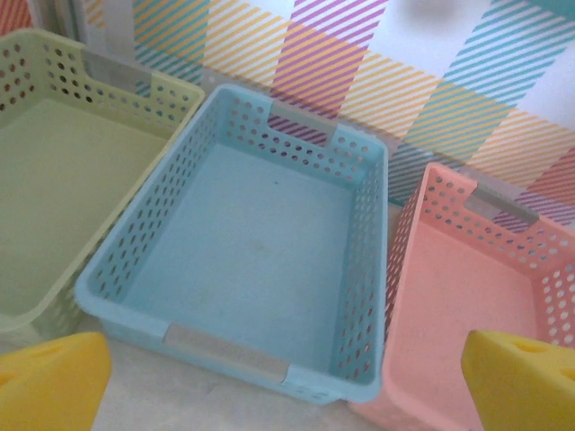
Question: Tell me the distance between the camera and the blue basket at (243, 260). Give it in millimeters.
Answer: 357

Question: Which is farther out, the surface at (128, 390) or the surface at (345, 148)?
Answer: surface at (345, 148)

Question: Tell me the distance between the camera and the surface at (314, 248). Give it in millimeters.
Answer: 392

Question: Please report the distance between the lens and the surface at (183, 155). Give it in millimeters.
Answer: 345

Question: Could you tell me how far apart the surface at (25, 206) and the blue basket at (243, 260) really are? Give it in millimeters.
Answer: 215

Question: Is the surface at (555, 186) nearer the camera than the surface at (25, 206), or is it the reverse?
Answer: surface at (25, 206)

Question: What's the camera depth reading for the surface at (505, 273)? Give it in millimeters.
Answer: 448

